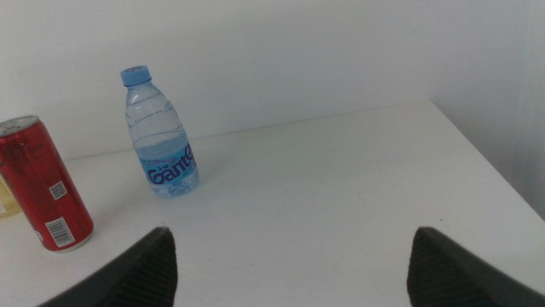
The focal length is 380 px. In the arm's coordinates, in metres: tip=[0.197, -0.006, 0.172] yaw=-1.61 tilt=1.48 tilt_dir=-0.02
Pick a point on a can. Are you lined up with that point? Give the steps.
Can: pixel (43, 192)
Spot straight below the gripper: below the picture
Error right in the picture ≈ -0.268 m
Error up in the picture ≈ 0.257 m
Picture right, in the arm's axes = (cos(yaw), sin(yaw)) = (cos(-1.61), sin(-1.61)) = (-0.039, -0.999)
Picture up, in the arm's axes = (-sin(yaw), cos(yaw)) = (0.999, -0.039)
Move = error right * picture right + error up * picture up = -0.268 * (-0.039, -0.999) + 0.257 * (0.999, -0.039) = (0.267, 0.258) m
Goal = tip + move = (0.197, -0.006) + (0.267, 0.258) = (0.464, 0.252) m
Distance to move = sqrt(0.267^2 + 0.258^2) = 0.371 m
Lined up (within 0.02 m)? 0.371 >= 0.02, so no
